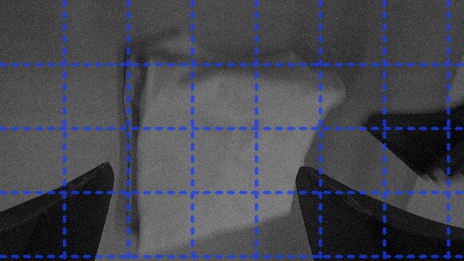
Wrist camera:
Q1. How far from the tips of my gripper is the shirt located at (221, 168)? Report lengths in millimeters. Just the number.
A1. 194

